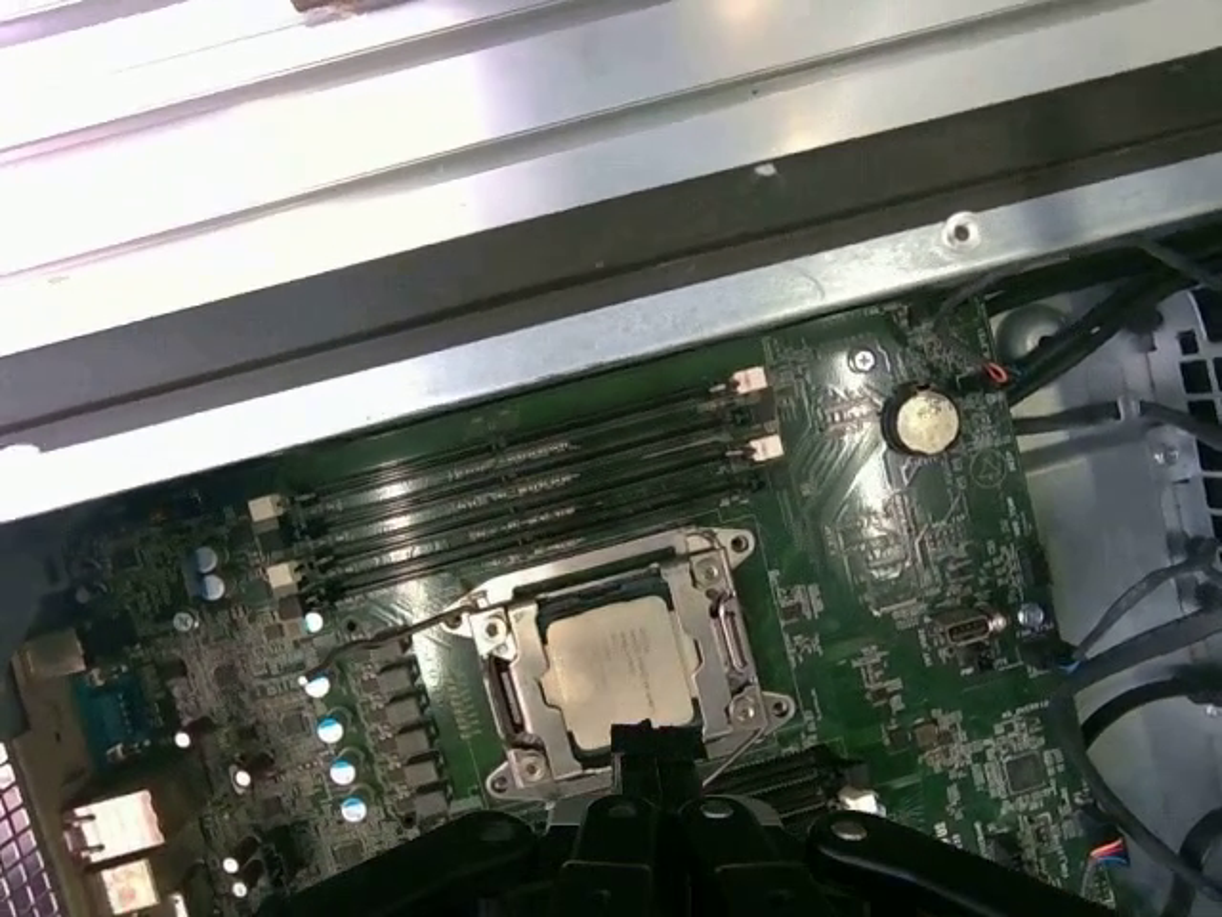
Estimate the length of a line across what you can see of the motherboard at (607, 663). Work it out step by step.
Physical span ≈ 31.0 cm
Endpoints: (84, 758), (1046, 585)
Span in pixels = √((1046 − 84)² + (758 − 585)²) = 977 px
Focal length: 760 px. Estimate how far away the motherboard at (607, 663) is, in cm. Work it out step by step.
Depth = focal length × physical span ÷ span in pixels = 760 × 31.0 ÷ 977 = 24.1 cm
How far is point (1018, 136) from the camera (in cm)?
9.1
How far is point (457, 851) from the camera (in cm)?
10.6
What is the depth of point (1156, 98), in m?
0.091
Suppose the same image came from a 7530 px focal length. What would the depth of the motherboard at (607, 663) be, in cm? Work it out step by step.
Depth = focal length × physical span ÷ span in pixels = 7530 × 31.0 ÷ 977 = 238.9 cm
